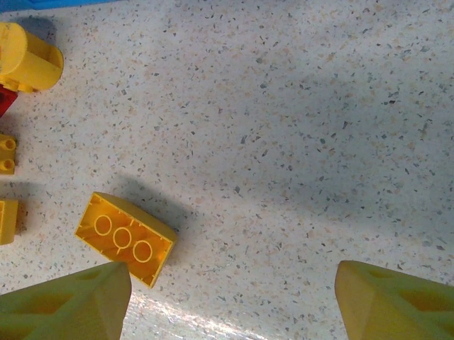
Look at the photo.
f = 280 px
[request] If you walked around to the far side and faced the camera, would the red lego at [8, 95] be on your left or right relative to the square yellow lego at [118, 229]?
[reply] right
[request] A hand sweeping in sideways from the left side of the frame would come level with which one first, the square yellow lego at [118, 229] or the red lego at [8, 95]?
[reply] the red lego
